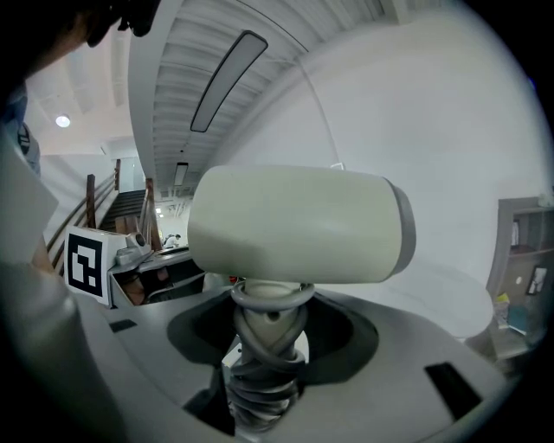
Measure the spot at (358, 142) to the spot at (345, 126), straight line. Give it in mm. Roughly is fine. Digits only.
151
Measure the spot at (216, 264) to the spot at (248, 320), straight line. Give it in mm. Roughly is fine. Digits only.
40
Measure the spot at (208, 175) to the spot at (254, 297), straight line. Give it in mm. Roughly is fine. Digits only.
74
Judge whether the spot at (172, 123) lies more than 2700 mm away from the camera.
no
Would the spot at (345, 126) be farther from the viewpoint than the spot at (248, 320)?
yes
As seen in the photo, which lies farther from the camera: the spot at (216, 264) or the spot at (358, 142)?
spot at (358, 142)
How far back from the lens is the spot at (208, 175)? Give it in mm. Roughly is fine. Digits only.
68
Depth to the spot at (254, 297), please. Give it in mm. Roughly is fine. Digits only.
67
